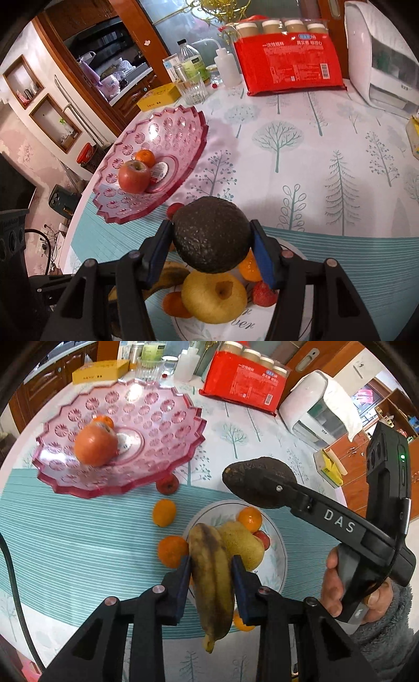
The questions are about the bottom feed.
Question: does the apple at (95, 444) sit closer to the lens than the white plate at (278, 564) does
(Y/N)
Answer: Y

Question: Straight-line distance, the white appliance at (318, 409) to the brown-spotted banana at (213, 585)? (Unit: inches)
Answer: about 24.0 in

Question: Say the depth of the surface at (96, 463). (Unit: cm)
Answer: about 18.1 cm

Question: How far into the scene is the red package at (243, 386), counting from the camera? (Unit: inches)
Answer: about 13.7 in

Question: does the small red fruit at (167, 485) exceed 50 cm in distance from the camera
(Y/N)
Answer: N

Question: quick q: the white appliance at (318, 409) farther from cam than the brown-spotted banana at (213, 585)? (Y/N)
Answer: Y

